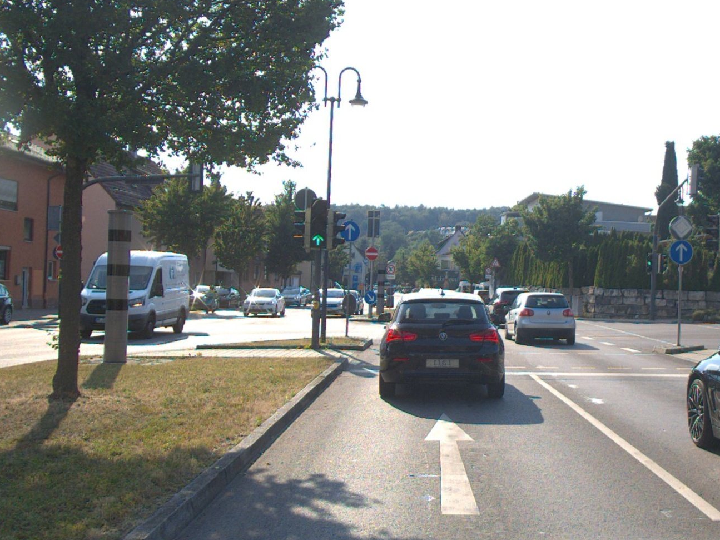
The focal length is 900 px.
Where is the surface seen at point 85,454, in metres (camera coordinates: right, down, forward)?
(-2.27, 1.46, 7.68)

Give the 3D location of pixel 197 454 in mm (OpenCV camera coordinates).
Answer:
(-1345, 1459, 7608)

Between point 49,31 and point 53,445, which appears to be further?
point 49,31

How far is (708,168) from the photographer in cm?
4484

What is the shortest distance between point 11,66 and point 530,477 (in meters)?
7.32

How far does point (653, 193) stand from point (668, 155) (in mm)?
3466

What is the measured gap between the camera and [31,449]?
7.95 meters

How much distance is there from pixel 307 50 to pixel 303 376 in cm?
537

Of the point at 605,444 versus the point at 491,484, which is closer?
the point at 491,484

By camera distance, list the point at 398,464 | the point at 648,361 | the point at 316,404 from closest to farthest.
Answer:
the point at 398,464, the point at 316,404, the point at 648,361

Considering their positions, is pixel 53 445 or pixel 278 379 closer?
pixel 53 445

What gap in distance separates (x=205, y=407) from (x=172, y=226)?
149 ft

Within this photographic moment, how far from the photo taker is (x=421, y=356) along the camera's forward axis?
1155cm

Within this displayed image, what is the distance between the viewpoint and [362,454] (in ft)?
27.1

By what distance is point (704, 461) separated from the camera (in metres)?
7.85

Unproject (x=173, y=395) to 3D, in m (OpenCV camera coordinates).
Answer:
(-2.45, 1.58, 12.08)

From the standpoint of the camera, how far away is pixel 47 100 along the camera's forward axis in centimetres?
1058

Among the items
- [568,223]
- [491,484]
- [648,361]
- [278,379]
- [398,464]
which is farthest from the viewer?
[568,223]

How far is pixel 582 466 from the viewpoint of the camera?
7642 millimetres

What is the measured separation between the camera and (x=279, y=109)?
414 inches

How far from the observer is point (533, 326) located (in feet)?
81.9

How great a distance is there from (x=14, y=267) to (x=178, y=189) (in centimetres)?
1309

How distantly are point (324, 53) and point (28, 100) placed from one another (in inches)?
137
